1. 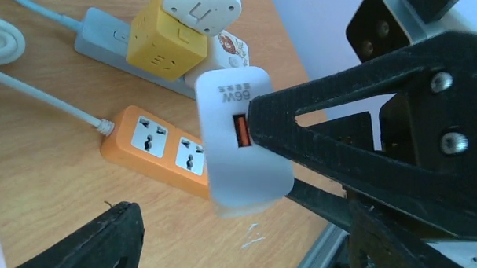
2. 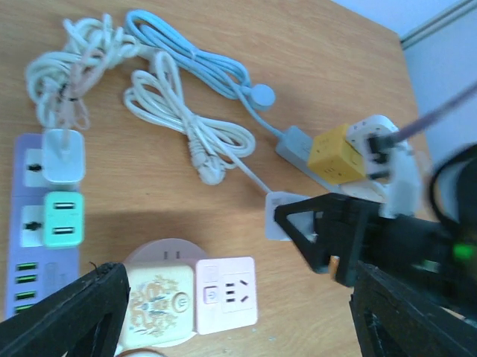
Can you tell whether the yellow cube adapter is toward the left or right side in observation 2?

right

